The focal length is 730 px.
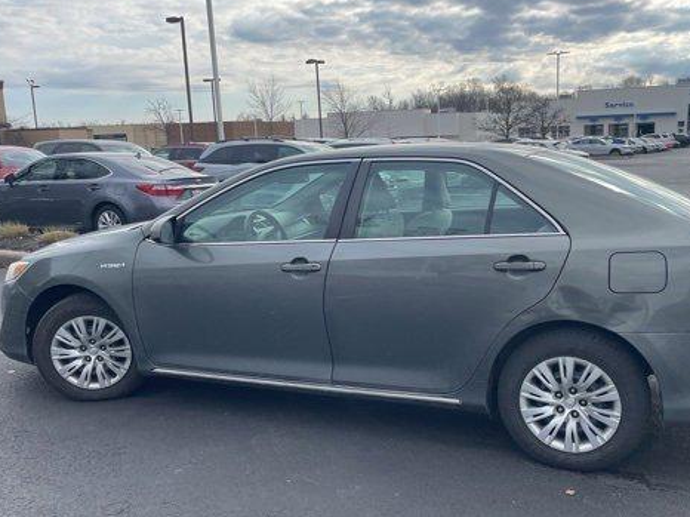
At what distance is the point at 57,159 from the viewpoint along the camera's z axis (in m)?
12.3

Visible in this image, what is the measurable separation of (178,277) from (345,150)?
4.16 ft

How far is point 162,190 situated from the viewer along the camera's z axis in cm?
1137

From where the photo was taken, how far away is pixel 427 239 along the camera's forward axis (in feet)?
12.8

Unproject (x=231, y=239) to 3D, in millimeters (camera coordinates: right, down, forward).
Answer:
(-678, -114, 4463)

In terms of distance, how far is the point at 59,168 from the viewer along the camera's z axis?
12284 millimetres

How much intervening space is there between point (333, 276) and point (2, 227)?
373 inches

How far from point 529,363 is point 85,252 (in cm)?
291

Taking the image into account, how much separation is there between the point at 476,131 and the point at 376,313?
214 feet

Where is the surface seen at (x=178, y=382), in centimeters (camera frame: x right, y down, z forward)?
(-118, 88, 525)

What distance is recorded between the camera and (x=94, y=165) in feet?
39.0

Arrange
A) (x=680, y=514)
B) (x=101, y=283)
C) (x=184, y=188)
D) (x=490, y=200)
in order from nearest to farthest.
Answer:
(x=680, y=514) < (x=490, y=200) < (x=101, y=283) < (x=184, y=188)

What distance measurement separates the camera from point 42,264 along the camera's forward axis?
195 inches

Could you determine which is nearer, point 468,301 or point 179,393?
point 468,301

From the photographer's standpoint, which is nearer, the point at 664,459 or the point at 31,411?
the point at 664,459

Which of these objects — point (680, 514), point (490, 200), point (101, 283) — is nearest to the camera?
point (680, 514)

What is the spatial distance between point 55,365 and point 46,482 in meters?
1.26

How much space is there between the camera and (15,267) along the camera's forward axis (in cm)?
509

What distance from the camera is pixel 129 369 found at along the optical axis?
15.9 ft

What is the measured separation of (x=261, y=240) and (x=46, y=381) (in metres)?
1.96

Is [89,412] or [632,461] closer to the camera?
[632,461]

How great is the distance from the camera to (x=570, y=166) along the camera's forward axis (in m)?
3.97

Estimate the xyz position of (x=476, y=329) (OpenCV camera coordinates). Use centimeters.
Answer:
(68, 37, 374)
